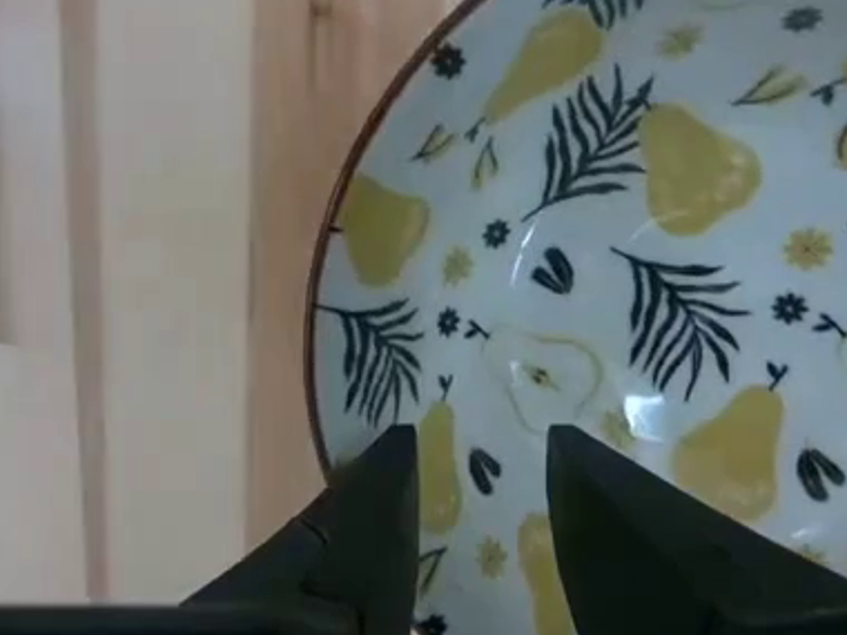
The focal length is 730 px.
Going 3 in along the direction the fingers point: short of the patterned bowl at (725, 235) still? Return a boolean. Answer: false
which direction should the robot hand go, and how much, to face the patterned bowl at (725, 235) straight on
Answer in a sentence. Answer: Lining up the fingers on the patterned bowl at (725, 235) means moving them 1.9 in right and 0.9 in up.
